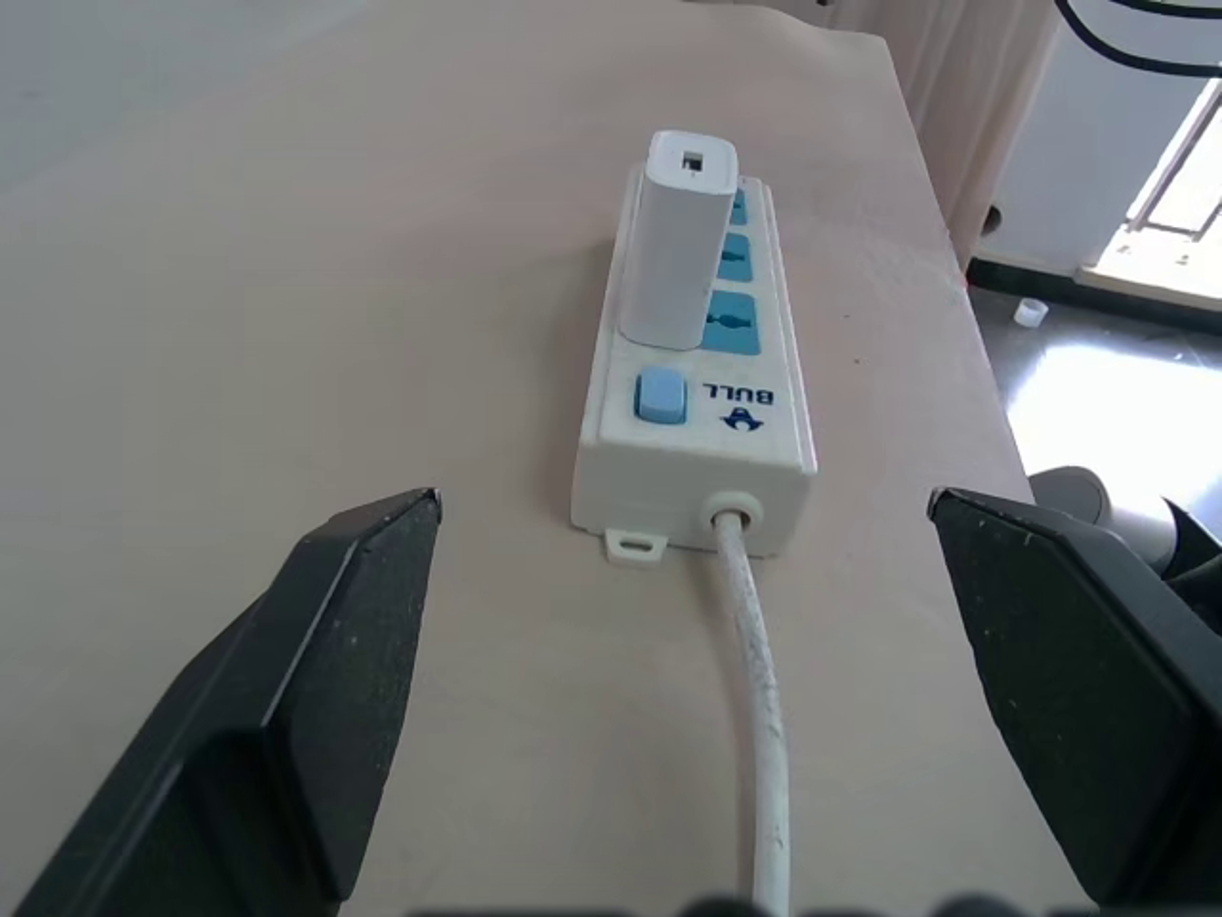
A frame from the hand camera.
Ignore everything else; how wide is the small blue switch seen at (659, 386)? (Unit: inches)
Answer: Just about 0.5 inches.
